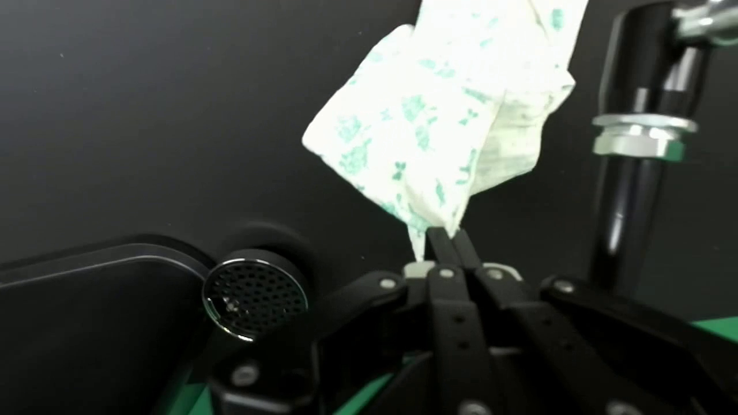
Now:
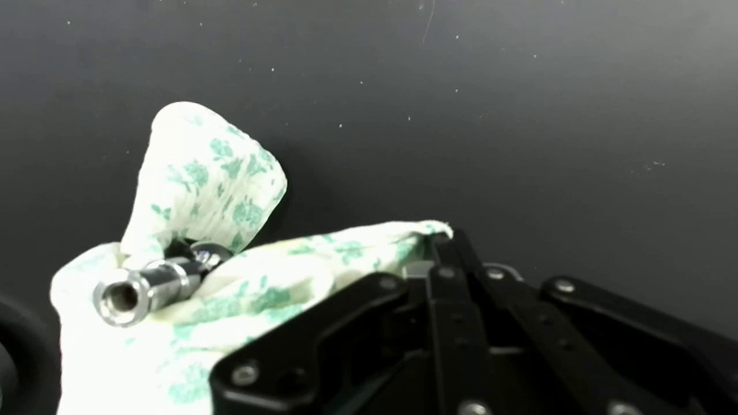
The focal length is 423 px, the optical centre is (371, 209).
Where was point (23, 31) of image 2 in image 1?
out of view
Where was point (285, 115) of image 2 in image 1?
out of view
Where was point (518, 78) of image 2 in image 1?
out of view
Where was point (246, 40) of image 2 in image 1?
out of view
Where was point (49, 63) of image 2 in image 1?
out of view
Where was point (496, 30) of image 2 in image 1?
out of view
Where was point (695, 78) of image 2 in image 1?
out of view
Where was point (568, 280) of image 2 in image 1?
on the gripper
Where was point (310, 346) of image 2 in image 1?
on the gripper
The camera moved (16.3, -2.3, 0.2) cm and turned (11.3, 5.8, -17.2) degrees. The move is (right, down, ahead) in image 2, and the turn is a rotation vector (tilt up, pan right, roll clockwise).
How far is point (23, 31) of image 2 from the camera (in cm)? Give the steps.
Match in image 1: out of view, so can't triangulate
Depth ≈ 28.2 cm
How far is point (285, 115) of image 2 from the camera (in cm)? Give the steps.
Match in image 1: out of view, so can't triangulate
Depth ≈ 28.5 cm
